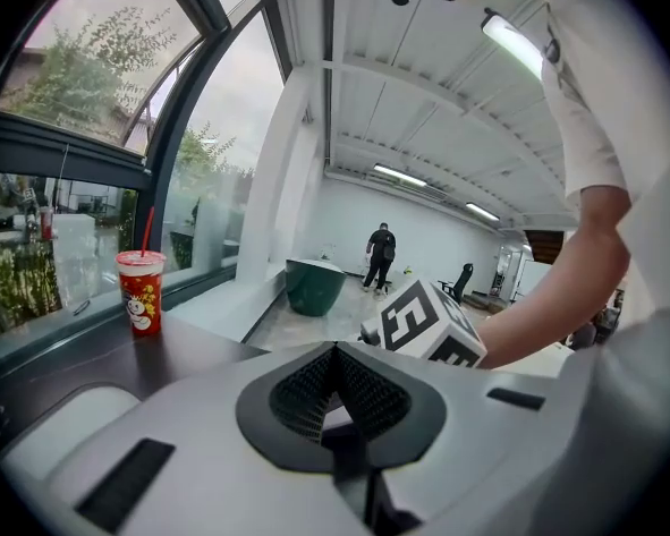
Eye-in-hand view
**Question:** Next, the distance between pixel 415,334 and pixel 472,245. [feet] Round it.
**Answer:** 21

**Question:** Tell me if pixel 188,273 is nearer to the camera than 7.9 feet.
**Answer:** yes

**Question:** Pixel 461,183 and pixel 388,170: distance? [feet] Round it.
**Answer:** 6

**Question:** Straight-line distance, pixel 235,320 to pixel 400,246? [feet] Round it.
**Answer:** 15

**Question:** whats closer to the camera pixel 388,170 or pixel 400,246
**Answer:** pixel 388,170

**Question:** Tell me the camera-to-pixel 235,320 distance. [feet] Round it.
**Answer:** 3

